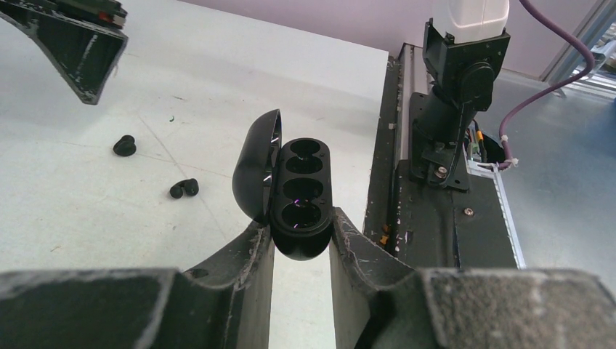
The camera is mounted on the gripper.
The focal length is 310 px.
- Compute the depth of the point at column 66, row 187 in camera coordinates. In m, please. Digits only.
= 0.294
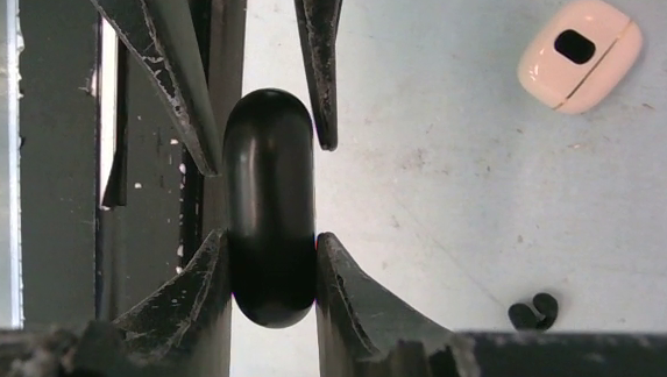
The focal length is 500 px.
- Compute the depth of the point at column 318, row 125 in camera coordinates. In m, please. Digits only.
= 0.144
